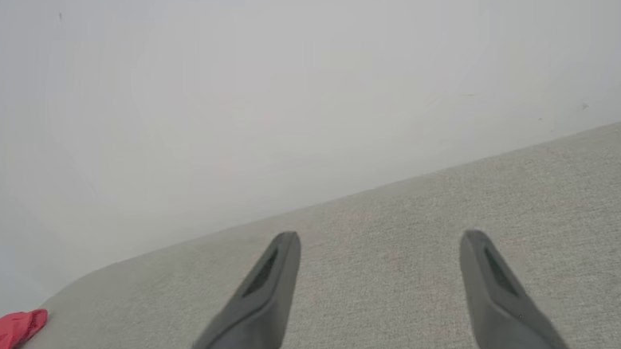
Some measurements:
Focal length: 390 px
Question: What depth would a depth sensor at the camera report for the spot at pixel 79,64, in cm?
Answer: 65.0 cm.

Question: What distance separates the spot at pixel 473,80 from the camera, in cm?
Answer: 52.6 cm.

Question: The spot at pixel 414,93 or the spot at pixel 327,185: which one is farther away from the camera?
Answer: The spot at pixel 327,185.

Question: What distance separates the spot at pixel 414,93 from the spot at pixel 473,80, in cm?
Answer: 8.5 cm.

